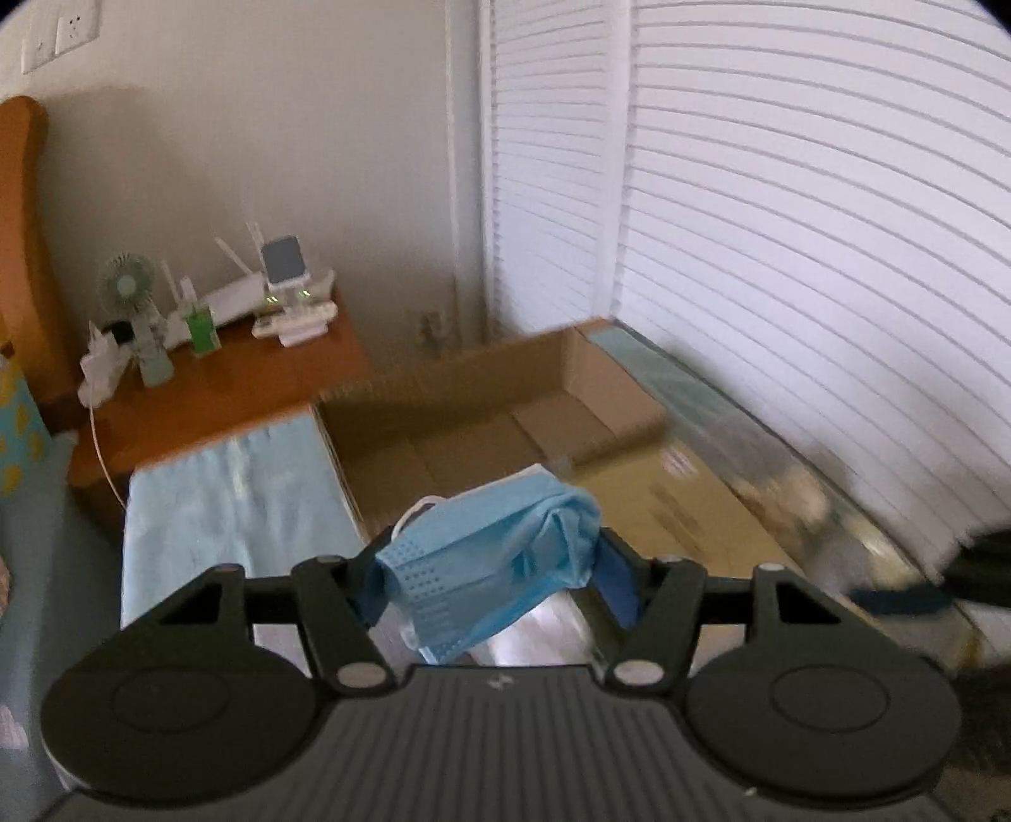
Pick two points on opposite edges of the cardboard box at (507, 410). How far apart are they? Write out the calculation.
Actual size ~ 24.1 cm
Endpoints: (336, 468), (624, 371)
Apparent size = sqrt((624 - 336)**2 + (468 - 371)**2) = 304 px
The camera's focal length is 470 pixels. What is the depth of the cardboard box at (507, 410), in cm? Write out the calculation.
Distance = focal length * actual size / apparent size = 470 * 24.1 / 304 = 37.3 cm
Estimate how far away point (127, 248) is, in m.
0.623
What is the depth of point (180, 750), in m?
0.037
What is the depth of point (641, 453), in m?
0.295
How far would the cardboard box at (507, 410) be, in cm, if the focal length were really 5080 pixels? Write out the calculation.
Distance = focal length * actual size / apparent size = 5080 * 24.1 / 304 = 402.7 cm
